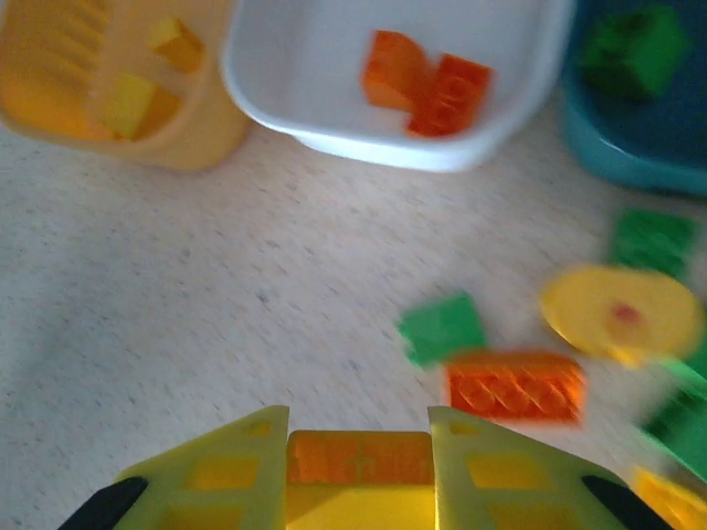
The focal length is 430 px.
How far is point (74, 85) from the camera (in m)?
0.307
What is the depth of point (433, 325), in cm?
23.1
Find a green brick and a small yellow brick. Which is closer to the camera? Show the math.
Green brick: pixel (443, 326), depth ≈ 23.0 cm
Small yellow brick: pixel (172, 41), depth ≈ 26.8 cm
Compare the depths: 23.0 < 26.8
Closer to the camera: green brick
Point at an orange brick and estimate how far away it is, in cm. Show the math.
Pixel: (447, 110)
Opposite edges: (429, 90), (477, 114)
Size in pixels = √((477 - 429)² + (114 - 90)²) = 54 px
Physical size ≈ 3.0 cm
Depth = focal length · physical size / size in pixels = 430 · 3.0 / 54 = 23.9 cm
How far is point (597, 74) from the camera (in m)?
0.224
